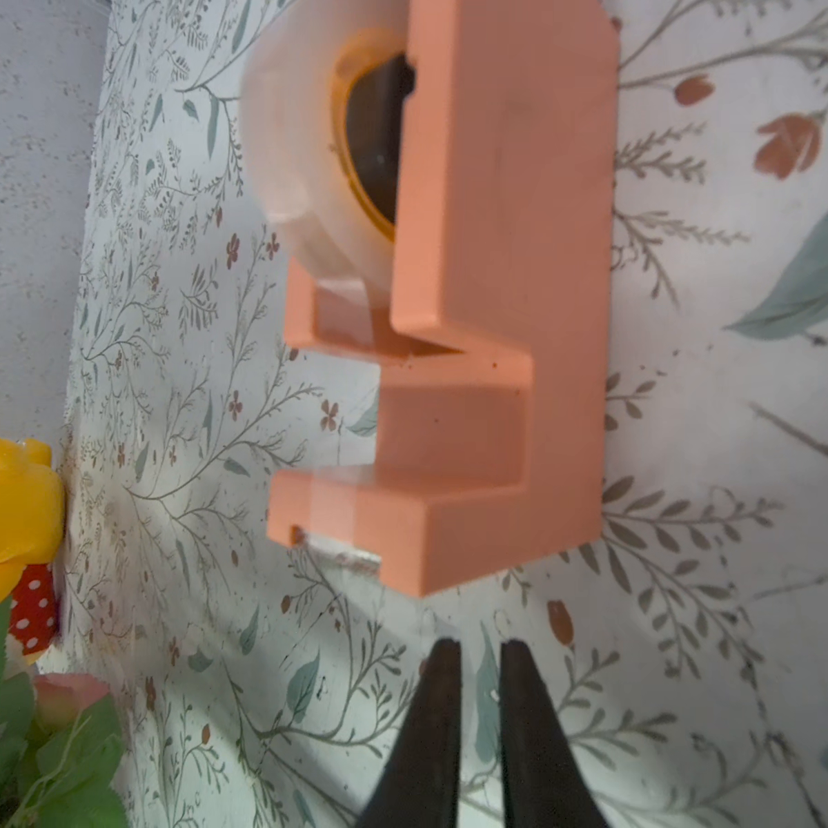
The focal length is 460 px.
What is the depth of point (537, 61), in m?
0.083
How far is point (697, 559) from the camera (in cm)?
9.3
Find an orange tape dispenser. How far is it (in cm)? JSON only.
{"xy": [428, 116], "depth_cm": 6.8}
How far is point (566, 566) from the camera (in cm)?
11.1
